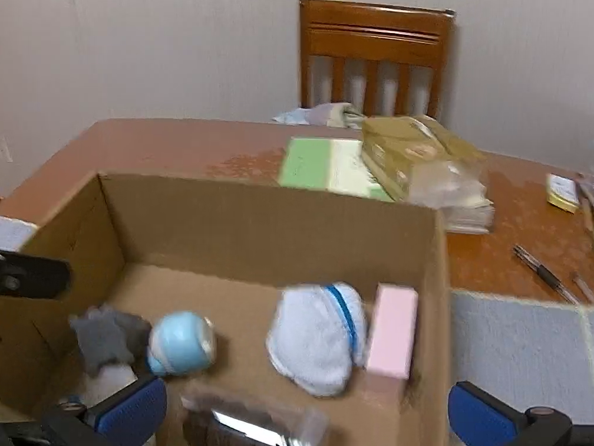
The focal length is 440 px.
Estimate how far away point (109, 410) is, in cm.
9.6
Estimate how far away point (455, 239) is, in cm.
45.0
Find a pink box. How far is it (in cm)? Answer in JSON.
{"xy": [390, 339], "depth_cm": 30.2}
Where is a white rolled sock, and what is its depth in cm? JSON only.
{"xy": [319, 339], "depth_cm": 30.4}
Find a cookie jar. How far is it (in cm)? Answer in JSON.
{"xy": [254, 436], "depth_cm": 24.1}
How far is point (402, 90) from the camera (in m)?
1.04
